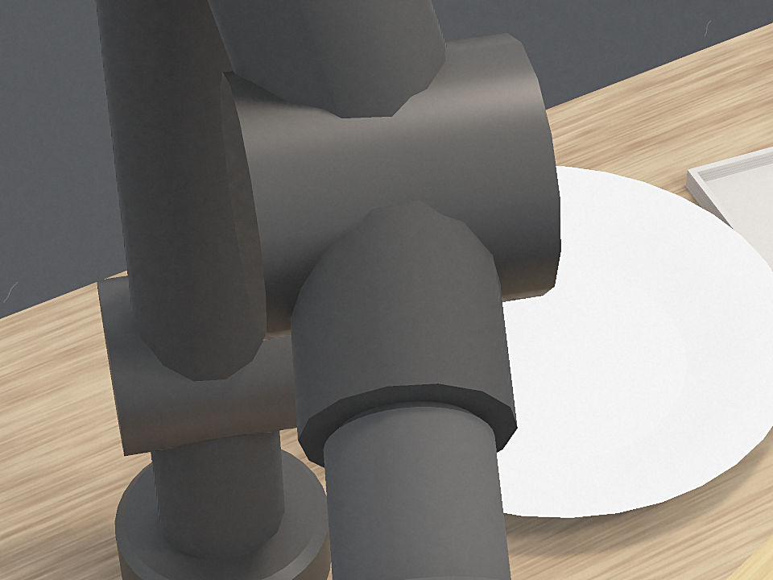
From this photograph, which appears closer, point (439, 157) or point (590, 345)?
point (439, 157)

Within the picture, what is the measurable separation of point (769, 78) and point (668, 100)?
0.059 metres

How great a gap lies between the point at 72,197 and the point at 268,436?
123.9 cm

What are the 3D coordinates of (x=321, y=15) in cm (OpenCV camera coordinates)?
(-1.5, -6.5, 48.7)

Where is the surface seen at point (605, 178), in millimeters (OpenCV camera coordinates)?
(108, -55, 1023)

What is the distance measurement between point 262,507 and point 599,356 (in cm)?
20.8

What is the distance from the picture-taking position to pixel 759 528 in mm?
888

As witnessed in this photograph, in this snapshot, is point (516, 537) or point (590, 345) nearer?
point (516, 537)

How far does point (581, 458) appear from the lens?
91.3 cm

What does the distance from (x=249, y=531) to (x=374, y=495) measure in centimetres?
37.3

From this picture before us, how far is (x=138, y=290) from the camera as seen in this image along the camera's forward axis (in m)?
0.724

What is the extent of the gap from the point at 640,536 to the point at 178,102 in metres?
0.355

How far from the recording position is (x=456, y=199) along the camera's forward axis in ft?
1.618

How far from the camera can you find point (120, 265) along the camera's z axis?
1934 mm

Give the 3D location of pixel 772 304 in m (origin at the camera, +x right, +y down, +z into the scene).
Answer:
(0.179, 0.007, 0.958)

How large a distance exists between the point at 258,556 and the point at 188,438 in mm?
84

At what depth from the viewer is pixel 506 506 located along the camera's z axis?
2.852 ft

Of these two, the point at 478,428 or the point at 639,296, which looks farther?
the point at 639,296

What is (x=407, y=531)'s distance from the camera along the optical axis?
1.493 feet

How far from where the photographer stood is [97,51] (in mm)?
2175

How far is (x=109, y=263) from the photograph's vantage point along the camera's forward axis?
1.936 meters

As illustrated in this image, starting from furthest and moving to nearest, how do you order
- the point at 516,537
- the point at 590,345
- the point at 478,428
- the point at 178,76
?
the point at 590,345, the point at 516,537, the point at 178,76, the point at 478,428

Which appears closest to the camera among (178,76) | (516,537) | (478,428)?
(478,428)
